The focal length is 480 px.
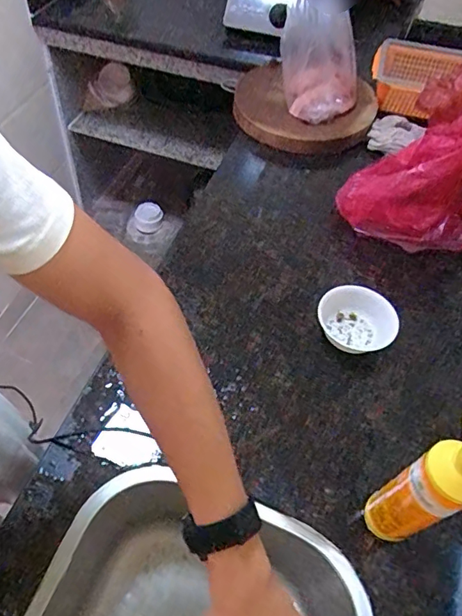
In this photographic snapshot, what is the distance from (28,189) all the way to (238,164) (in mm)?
1345

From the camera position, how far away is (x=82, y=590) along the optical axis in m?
0.72

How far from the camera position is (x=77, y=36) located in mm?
1404

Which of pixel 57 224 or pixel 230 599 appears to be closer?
pixel 57 224

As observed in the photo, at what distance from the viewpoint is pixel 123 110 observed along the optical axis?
172.6 cm

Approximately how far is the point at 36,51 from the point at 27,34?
2.16 inches

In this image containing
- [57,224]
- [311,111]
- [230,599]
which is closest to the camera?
[57,224]

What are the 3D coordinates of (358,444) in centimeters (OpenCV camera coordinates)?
(16.9, 18.5, 67.5)

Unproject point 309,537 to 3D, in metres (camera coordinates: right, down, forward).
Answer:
(0.092, 0.276, 0.595)

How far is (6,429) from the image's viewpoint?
676 millimetres

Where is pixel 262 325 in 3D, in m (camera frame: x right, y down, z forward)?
(0.050, 0.030, 0.811)

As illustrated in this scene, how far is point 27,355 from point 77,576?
3.601ft

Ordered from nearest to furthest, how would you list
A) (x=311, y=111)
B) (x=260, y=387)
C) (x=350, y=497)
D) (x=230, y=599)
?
(x=230, y=599) < (x=350, y=497) < (x=260, y=387) < (x=311, y=111)

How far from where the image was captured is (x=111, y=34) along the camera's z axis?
1.40m

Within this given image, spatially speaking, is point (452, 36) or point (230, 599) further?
point (452, 36)

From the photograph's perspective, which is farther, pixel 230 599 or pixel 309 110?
pixel 309 110

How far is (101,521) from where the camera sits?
772mm

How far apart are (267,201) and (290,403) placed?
1001 mm

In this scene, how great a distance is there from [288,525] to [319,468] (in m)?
0.09

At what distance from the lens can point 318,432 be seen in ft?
2.23

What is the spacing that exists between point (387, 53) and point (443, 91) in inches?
6.06

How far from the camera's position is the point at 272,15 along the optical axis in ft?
4.19

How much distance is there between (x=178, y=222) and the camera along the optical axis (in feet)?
6.04
